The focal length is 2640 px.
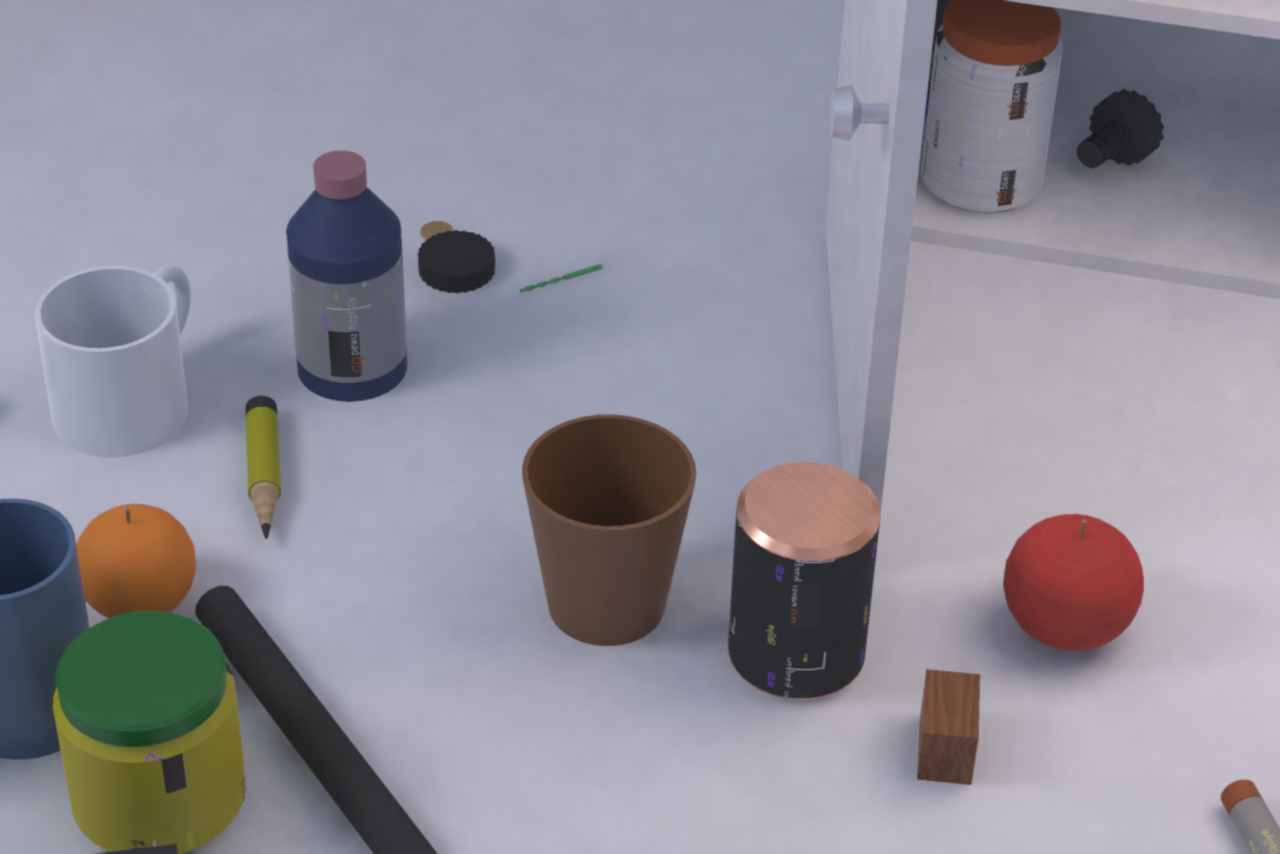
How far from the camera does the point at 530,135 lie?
5.874 ft

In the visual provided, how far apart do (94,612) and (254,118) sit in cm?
48.0

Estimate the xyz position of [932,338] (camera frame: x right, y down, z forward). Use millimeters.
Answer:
(181, -55, 1632)

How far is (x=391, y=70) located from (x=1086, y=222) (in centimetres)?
49.8

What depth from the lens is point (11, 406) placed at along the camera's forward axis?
1.564 metres

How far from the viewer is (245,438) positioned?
1547mm

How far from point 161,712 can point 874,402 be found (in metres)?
0.406

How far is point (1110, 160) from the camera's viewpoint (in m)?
1.762

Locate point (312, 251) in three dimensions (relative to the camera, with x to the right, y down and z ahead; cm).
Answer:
(-18.8, -10.1, 150.9)

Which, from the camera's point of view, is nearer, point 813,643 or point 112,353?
point 813,643

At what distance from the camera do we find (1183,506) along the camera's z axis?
151.9 centimetres

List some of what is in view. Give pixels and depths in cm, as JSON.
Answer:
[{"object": "jar", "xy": [149, 732], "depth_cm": 124.5}, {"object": "cap", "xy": [456, 261], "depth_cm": 165.9}]

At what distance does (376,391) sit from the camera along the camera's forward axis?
157.5 centimetres

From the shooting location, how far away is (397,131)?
179.1 cm

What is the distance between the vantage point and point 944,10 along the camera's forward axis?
1662mm

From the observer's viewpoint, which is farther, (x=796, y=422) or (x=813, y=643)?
(x=796, y=422)

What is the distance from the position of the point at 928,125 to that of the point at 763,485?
0.429m

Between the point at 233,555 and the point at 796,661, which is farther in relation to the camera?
the point at 233,555
